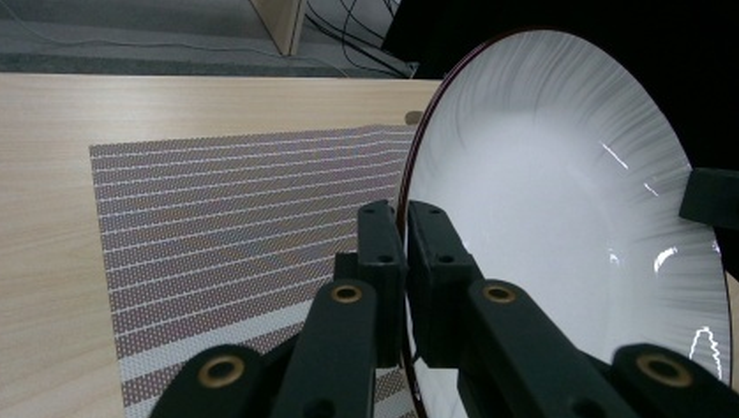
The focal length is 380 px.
Let me know how far beyond the spot at pixel <489, 261> the spot at pixel <258, 110> sits along the viewing direction. Round it. Spell it out.
Seventeen centimetres

Let me know how far beyond the spot at pixel <533, 313> the spot at pixel <385, 97> sits along the viewing direction. Round it. Spell it out.
Thirty-five centimetres

Let me know how far beyond the plate at <559, 200> the spot at pixel <293, 80> sits along the viewing direction. Round it. Spell it out.
Twenty centimetres

what depth is the spot at pixel <699, 228> at
Round it. Spell it out.
Eighteen centimetres

What is the direct line distance between the spot at pixel <699, 228> and the plate at <559, 200>? Round it. Spell it out.
Seven centimetres

